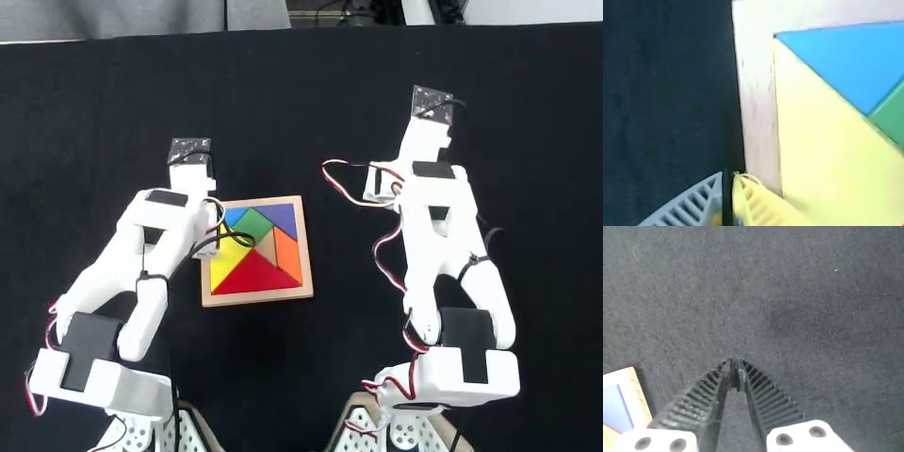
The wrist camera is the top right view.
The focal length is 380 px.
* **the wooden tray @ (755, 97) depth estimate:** 11.4 centimetres
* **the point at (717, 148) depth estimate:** 12.1 centimetres
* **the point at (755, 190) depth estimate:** 11.2 centimetres
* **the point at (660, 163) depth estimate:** 12.3 centimetres
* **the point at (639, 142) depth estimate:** 12.1 centimetres
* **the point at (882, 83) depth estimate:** 11.0 centimetres
